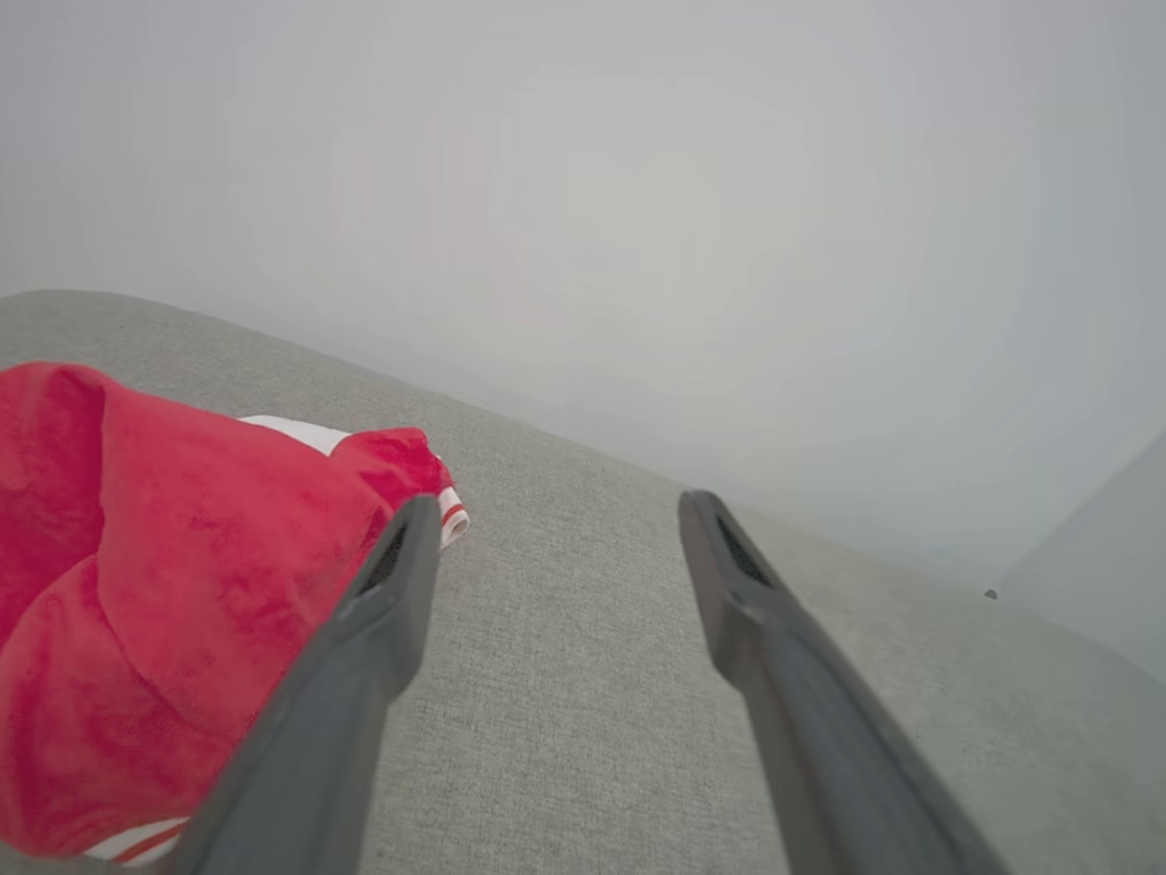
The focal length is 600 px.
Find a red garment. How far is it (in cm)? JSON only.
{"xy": [72, 536], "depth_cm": 19.0}
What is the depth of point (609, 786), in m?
0.24
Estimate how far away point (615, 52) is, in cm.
46.5
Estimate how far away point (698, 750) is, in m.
0.26
